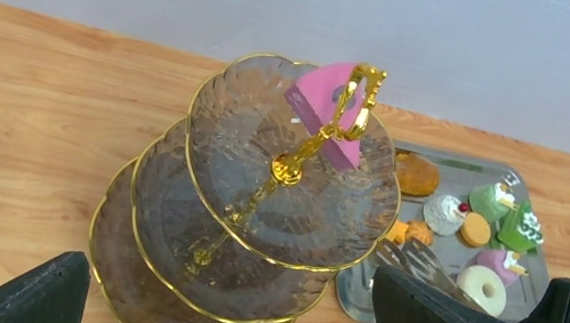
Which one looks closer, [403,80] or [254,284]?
[254,284]

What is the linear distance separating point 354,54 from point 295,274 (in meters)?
0.36

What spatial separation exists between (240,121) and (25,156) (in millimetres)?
283

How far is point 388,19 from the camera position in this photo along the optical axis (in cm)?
61.5

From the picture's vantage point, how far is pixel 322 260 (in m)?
0.31

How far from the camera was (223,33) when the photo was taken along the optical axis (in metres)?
0.62

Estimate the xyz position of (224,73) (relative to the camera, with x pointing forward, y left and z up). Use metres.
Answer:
(0.340, 0.042, 0.059)

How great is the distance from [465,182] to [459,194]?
0.03 meters

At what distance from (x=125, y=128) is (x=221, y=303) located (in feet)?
0.94

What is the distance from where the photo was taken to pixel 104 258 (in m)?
0.45

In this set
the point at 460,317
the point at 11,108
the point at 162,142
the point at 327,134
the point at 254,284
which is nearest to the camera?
the point at 460,317

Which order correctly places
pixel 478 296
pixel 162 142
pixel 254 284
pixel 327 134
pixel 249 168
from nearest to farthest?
1. pixel 327 134
2. pixel 249 168
3. pixel 254 284
4. pixel 162 142
5. pixel 478 296

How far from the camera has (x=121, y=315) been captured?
44.0 cm

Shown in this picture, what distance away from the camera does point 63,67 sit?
56.1 cm

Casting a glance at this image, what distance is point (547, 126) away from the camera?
2.720 ft

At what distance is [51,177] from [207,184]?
0.28m

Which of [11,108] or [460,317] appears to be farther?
[11,108]

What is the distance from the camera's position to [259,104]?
1.186ft

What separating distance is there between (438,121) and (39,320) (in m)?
0.76

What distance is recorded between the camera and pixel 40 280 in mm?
110

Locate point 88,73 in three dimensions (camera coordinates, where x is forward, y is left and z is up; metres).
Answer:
(0.572, 0.233, 0.104)

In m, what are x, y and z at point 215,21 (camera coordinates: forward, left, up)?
(0.603, 0.085, 0.167)

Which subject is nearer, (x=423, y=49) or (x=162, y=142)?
(x=162, y=142)
